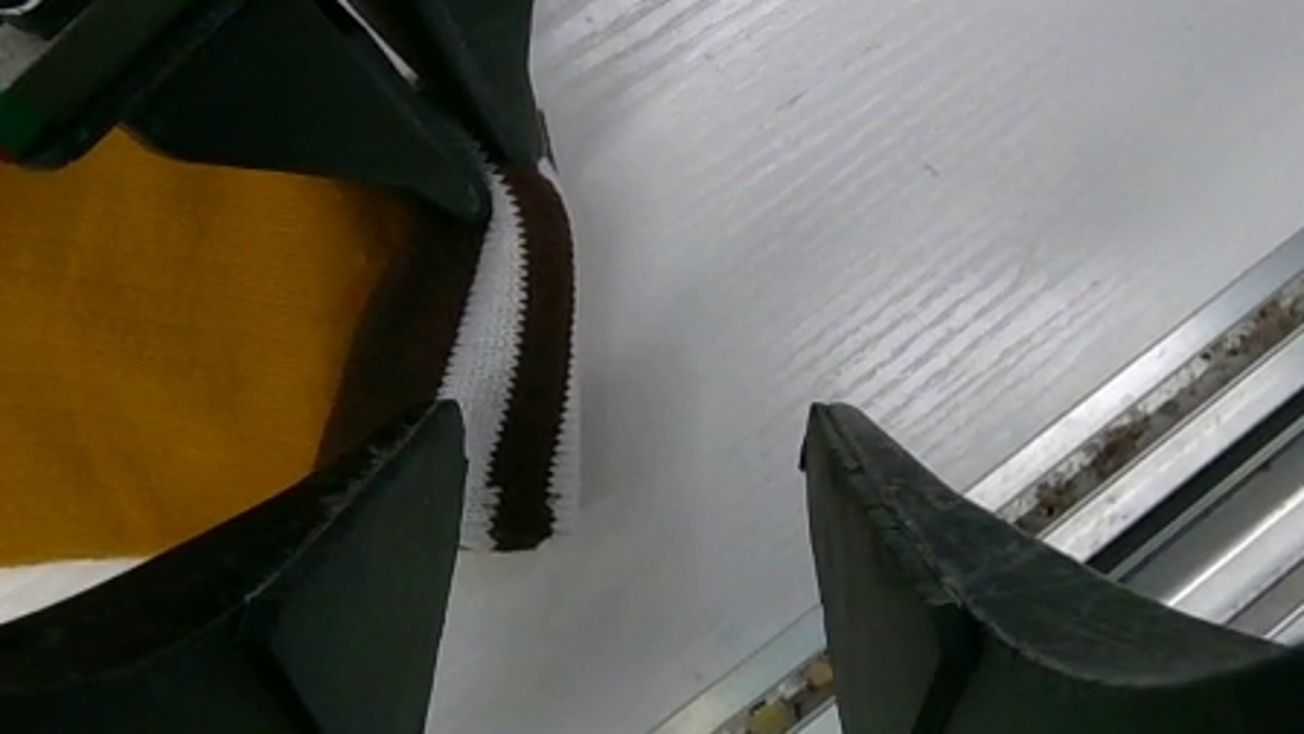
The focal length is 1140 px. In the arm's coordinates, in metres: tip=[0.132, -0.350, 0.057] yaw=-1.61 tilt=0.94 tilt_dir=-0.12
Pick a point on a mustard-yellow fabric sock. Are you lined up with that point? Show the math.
Mustard-yellow fabric sock: pixel (7, 365)
Going straight down, the gripper lands at: (614, 409)
Gap right in the picture ~ -0.098 m
Gap up in the picture ~ 0.008 m
Picture right, in the arm's axes = (cos(yaw), sin(yaw)) = (cos(-1.61), sin(-1.61)) = (-0.039, -0.999)
Picture up, in the arm's axes = (-sin(yaw), cos(yaw)) = (0.999, -0.039)
Move = gap right * picture right + gap up * picture up = -0.098 * (-0.039, -0.999) + 0.008 * (0.999, -0.039) = (0.012, 0.098) m
Target = tip + move = (0.132, -0.350) + (0.012, 0.098) = (0.144, -0.252) m
Distance to move = sqrt(0.012**2 + 0.098**2) = 0.099 m
Lined up (within 0.02 m)? 0.099 >= 0.02, so no
